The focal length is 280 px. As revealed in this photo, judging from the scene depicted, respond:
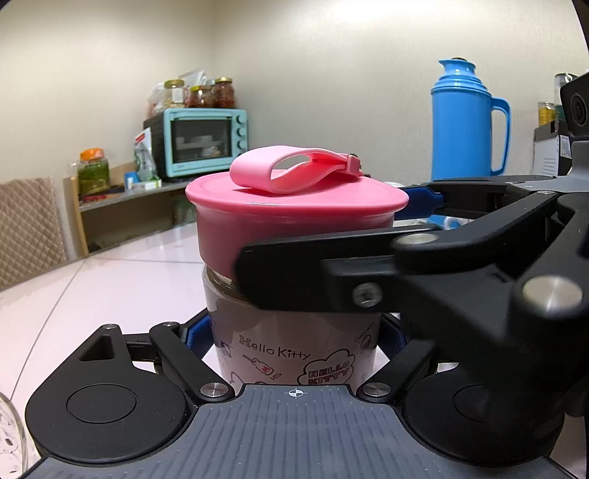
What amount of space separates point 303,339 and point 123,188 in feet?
3.777

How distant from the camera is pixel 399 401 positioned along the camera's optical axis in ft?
0.199

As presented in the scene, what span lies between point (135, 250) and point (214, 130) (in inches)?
33.85

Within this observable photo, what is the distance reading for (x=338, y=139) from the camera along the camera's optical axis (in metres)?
1.024

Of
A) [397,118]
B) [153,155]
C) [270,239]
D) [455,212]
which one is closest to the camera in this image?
[270,239]

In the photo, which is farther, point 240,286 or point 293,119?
point 293,119

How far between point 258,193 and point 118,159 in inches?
49.14

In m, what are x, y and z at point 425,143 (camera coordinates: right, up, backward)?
(0.453, 0.350, -0.840)

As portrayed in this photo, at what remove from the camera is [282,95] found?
109.5 cm

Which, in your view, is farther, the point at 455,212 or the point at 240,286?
the point at 455,212

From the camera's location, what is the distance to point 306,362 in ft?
0.285

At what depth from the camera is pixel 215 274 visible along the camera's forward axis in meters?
0.095

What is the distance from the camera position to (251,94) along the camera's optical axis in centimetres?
118.0

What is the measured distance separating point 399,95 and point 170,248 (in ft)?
2.904

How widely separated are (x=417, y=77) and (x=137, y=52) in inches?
48.81

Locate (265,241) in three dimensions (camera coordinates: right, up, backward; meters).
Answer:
(-0.007, 0.001, -0.069)

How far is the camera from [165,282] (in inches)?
13.10

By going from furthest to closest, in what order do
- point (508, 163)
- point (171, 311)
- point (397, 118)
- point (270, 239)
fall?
1. point (397, 118)
2. point (508, 163)
3. point (171, 311)
4. point (270, 239)

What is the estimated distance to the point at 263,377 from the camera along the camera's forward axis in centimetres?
9.1

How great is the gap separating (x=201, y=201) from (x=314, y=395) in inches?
2.43

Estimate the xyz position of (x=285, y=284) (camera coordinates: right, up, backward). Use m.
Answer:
(-0.002, -0.010, -0.070)

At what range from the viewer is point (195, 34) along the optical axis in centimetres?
112.0

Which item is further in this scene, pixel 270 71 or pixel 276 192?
pixel 270 71
